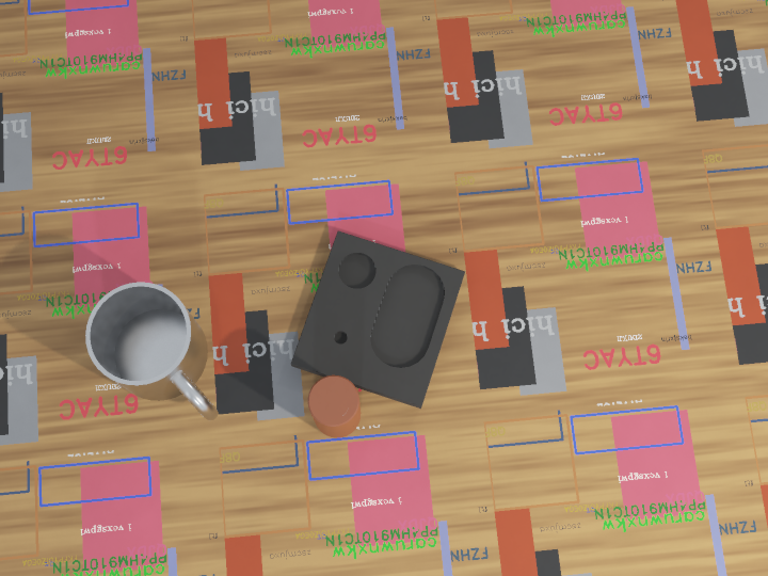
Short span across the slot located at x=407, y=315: 4 centimeters
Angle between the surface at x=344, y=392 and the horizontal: 0°
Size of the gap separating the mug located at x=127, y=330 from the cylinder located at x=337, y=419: 6 centimeters
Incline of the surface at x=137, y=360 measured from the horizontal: 0°
